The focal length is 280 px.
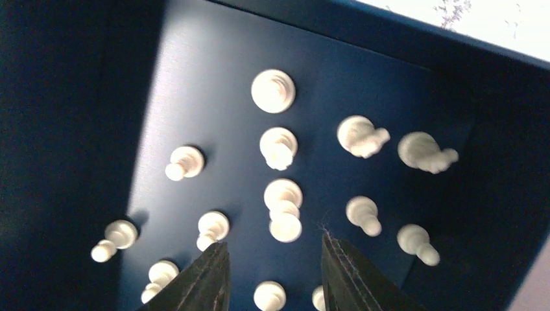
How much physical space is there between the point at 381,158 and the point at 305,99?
0.049 m

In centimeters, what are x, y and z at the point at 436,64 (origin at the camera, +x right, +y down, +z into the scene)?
(6.9, -4.0, 11.8)

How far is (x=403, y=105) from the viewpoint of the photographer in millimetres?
136

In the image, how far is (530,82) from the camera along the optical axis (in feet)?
0.312

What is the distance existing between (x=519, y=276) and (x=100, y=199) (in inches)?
7.40

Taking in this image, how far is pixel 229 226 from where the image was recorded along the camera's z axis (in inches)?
5.99

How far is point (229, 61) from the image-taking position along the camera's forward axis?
132 mm

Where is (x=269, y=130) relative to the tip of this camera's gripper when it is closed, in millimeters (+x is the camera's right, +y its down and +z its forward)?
(-5, -47, 41)

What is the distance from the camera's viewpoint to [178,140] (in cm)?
14.1

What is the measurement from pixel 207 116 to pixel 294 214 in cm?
6.5

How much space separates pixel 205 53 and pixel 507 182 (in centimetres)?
14.1

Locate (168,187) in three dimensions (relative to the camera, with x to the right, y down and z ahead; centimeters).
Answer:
(-5.7, 1.6, 14.7)

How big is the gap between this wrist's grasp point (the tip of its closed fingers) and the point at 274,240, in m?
0.060

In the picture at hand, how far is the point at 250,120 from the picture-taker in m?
0.139

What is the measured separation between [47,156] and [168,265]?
0.081 meters

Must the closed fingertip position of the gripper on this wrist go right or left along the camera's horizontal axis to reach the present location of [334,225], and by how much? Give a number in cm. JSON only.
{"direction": "right", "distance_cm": 3.0}

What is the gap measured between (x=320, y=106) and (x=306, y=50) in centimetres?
2.7

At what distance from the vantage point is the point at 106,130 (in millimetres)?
140

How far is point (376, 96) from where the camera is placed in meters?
0.135

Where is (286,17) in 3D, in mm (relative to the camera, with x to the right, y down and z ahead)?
(5, -60, 119)

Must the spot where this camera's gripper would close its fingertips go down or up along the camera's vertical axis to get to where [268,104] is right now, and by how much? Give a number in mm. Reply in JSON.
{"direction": "up", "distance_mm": 59}

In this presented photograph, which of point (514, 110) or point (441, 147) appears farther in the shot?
point (441, 147)

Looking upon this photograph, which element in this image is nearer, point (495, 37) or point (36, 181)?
point (36, 181)

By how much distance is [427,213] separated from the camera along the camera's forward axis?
149mm
